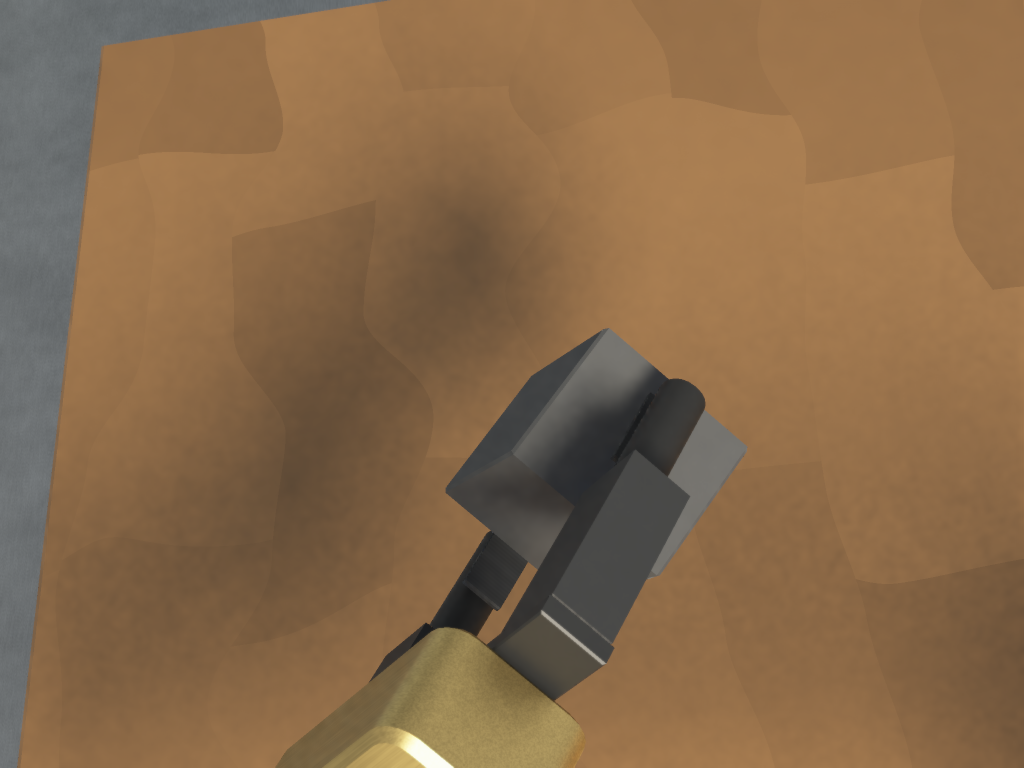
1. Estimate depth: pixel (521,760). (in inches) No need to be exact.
About 18 in.
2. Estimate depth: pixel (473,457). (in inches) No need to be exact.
About 23 in.
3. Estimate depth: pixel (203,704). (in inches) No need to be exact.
About 28 in.
